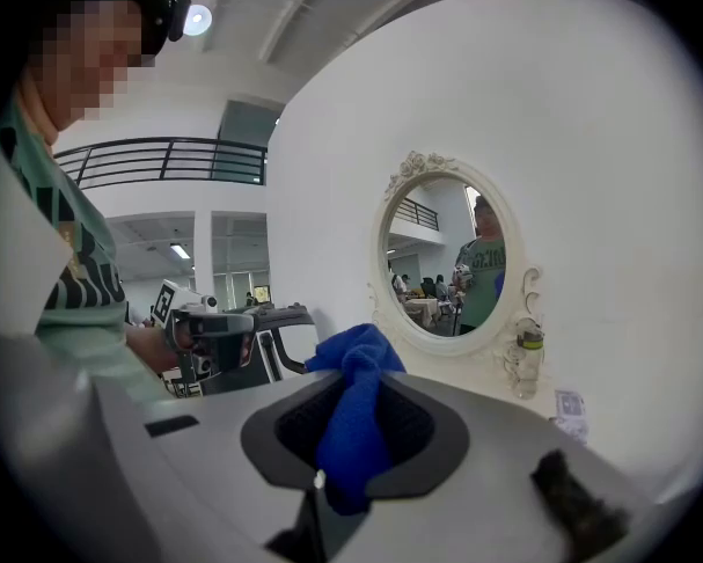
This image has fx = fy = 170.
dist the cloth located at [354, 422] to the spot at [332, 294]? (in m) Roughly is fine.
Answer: Straight line: 1.01 m.
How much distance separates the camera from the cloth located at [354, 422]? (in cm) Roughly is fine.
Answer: 7 cm from the camera.
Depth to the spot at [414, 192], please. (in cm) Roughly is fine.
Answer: Roughly 61 cm.
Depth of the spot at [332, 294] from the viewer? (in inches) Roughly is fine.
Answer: Maybe 43 in.
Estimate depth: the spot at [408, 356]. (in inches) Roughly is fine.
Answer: Approximately 26 in.
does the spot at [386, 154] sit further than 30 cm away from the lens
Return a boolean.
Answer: true
